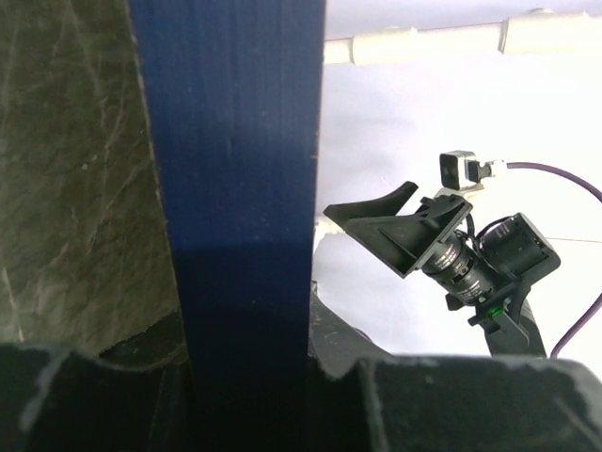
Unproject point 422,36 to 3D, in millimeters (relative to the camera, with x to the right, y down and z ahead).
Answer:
(124, -194, 422)

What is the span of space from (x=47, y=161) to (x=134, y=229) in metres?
0.094

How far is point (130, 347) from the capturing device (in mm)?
75

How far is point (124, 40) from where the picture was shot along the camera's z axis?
11.36 inches

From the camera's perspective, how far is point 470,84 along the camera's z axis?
0.702 meters

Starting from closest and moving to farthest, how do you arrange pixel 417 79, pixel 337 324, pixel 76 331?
pixel 337 324 → pixel 76 331 → pixel 417 79

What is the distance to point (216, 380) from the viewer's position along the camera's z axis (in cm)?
7.7

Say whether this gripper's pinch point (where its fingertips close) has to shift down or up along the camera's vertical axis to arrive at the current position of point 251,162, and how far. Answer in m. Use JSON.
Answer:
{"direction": "up", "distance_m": 0.028}

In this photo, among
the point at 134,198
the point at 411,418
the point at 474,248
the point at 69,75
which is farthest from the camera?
the point at 474,248

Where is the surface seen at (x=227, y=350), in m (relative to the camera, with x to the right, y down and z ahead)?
(-0.014, 0.023, 0.074)

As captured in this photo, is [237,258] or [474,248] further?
[474,248]

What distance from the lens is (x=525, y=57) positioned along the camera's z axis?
668 mm

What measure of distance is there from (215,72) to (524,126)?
768 mm

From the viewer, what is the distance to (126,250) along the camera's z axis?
1.030 feet

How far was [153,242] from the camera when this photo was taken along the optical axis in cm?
34.8

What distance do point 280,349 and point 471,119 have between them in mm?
739

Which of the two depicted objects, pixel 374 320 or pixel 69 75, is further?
pixel 374 320

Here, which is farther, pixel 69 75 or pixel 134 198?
pixel 134 198

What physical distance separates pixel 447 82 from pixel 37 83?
652 mm

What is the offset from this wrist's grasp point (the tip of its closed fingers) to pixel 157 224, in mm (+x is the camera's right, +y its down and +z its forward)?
(-112, -20, 200)

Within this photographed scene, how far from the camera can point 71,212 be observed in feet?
0.849

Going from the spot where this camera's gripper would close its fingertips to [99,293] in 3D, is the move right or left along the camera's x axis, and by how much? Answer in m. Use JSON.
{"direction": "left", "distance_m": 0.135}

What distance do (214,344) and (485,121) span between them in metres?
0.749

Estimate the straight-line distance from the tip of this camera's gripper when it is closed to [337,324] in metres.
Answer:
0.060

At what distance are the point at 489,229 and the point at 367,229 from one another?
186mm

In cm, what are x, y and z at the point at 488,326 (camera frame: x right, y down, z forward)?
(21.8, 11.7, 48.3)

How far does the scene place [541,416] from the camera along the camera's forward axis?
0.104ft
